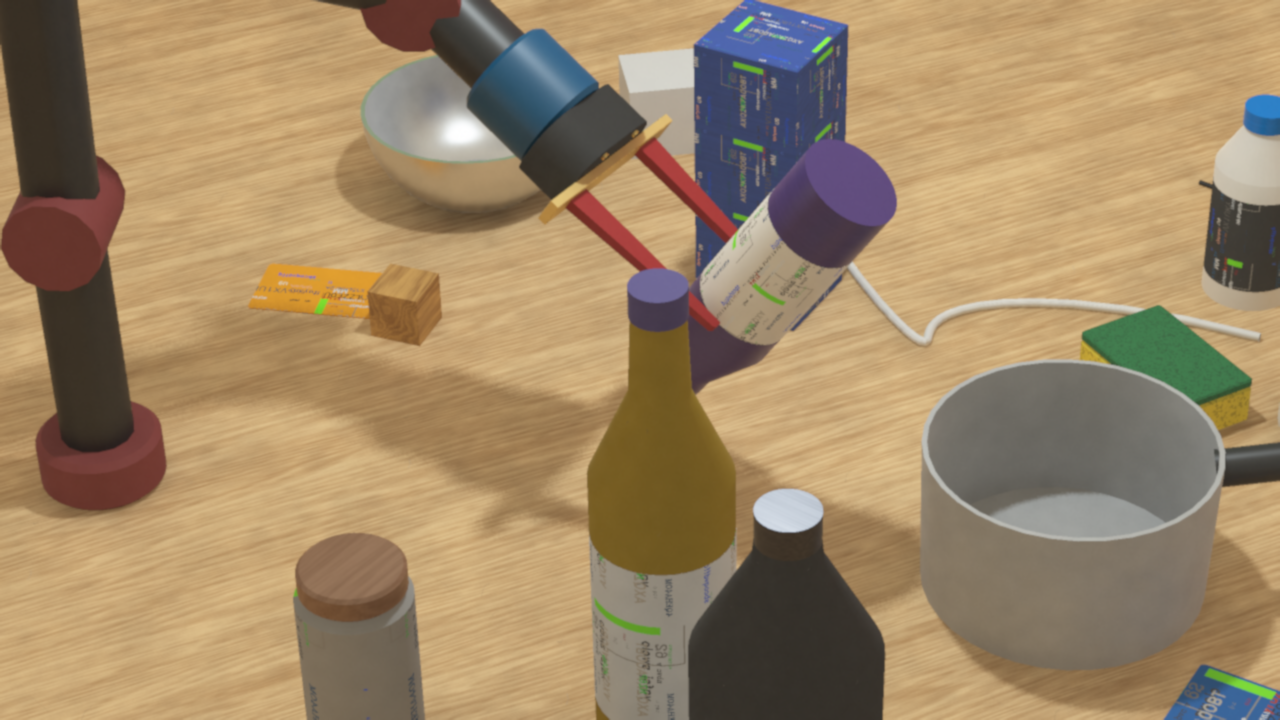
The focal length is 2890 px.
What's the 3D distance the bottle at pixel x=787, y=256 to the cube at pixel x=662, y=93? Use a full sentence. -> From the bottle at pixel x=787, y=256 to the cube at pixel x=662, y=93 it is 0.47 metres.
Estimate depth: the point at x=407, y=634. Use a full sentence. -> The distance between the lens and the point at x=407, y=634 is 1.50 metres.
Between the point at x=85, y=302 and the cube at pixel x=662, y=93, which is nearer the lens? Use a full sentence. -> Between the cube at pixel x=662, y=93 and the point at x=85, y=302, the one more in the foreground is the point at x=85, y=302.
